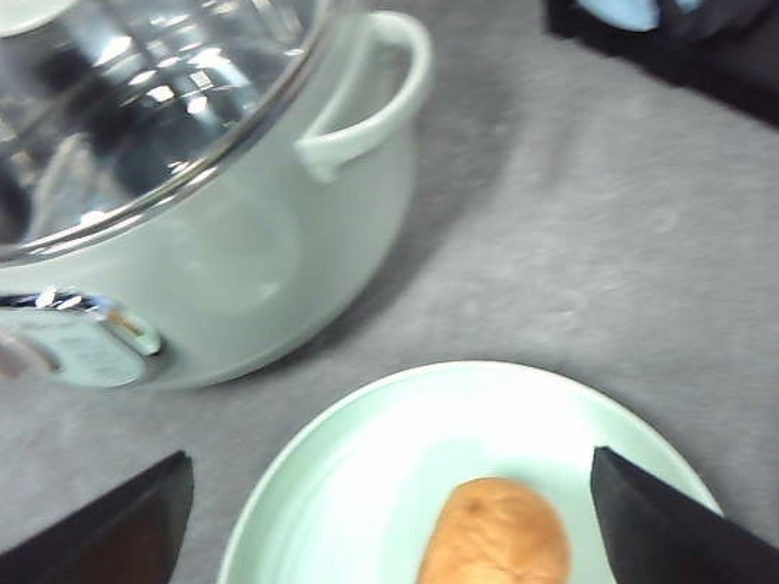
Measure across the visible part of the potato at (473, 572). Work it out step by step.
True size ~ 4.9 cm
Edges: (420, 567), (565, 583)
Size in the image = sqrt((565 - 420)**2 + (583 - 567)**2) = 146 px
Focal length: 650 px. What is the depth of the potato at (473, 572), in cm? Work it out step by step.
Distance from the camera = focal length * true size / size in the image = 650 * 4.9 / 146 = 21.8 cm
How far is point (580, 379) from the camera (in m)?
0.299
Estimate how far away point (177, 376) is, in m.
0.300
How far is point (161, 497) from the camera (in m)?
0.106
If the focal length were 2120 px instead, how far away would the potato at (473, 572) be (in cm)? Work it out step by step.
Distance from the camera = focal length * true size / size in the image = 2120 * 4.9 / 146 = 71.2 cm
